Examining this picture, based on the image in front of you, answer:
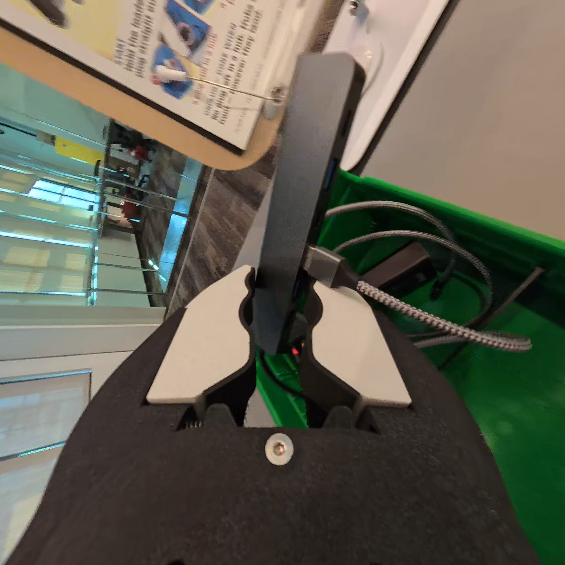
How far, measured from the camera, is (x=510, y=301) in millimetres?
126

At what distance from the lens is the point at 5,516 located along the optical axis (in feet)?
5.19

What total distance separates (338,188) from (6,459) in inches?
119.14

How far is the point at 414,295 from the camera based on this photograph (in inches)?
9.12

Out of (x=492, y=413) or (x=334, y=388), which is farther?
(x=492, y=413)

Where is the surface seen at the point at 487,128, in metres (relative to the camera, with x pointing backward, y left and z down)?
(-0.202, -0.175, -0.131)

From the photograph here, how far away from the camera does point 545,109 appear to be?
177 mm

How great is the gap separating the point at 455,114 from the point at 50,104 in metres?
6.33

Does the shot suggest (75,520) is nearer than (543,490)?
Yes

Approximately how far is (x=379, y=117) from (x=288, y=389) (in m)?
0.32

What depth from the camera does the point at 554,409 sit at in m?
0.16

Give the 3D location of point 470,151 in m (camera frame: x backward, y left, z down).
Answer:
(-0.210, -0.167, -0.117)

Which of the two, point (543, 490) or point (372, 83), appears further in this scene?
point (372, 83)

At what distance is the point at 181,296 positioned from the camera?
287.3 centimetres

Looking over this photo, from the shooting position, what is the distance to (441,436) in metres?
0.06

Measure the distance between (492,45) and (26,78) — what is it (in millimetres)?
6371

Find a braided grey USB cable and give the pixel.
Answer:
(428,318)

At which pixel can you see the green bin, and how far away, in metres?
[489,232], 0.124 metres

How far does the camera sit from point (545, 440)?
16.1 centimetres

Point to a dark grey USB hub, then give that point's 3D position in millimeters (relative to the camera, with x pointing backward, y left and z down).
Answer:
[308,183], at (-97, -11, -41)
